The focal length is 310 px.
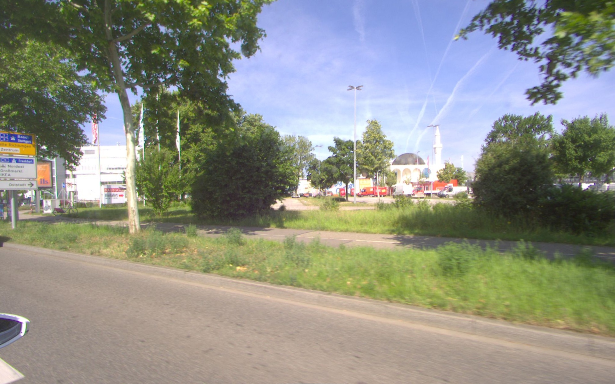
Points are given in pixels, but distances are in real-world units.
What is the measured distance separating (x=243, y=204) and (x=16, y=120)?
14187 millimetres

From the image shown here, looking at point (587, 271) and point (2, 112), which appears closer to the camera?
point (587, 271)

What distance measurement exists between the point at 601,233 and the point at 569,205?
1.14 meters

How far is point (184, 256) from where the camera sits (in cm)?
767

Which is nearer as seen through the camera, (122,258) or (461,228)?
(122,258)

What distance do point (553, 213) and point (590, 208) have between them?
0.98 metres

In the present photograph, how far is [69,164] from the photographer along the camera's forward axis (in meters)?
20.2

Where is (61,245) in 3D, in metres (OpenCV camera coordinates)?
(-7.31, 1.37, 9.32)

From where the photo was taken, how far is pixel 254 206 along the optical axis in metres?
18.0

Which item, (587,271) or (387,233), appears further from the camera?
(387,233)

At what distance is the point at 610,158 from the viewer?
2464cm

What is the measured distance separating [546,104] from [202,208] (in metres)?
17.0

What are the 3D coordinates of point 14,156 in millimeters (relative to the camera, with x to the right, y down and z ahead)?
(-15341, -2097, 16429)

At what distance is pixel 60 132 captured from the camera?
20868 millimetres

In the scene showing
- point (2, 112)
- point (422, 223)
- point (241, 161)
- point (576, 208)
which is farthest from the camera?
point (2, 112)

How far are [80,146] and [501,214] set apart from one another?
21668 mm

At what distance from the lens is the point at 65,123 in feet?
59.8

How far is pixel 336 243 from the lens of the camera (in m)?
10.2

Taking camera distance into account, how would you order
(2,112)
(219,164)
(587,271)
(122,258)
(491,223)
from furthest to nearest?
(2,112)
(219,164)
(491,223)
(122,258)
(587,271)

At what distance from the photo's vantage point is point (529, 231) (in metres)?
10.8

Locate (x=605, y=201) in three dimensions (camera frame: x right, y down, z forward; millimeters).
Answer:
(9411, 100, 9948)

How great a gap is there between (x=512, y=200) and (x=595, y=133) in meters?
21.7

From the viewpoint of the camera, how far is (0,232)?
13.8m
